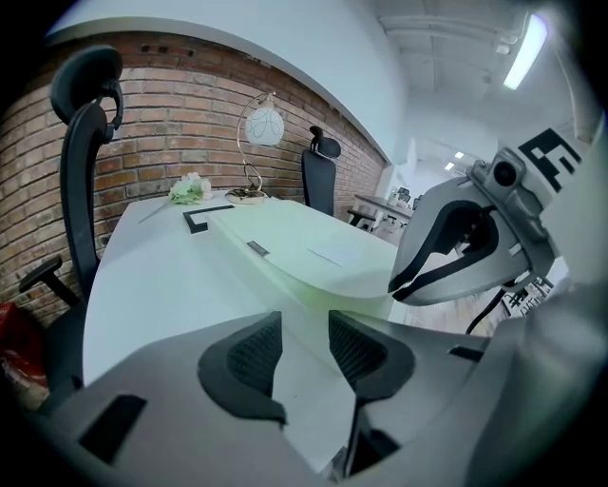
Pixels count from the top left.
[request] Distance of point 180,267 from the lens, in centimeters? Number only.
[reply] 18.5
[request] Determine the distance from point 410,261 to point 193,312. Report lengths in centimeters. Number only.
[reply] 22.7
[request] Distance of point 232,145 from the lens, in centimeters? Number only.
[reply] 57.0
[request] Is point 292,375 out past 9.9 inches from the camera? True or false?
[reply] false
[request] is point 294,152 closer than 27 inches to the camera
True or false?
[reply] false
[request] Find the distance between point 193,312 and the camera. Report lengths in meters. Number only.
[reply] 0.138
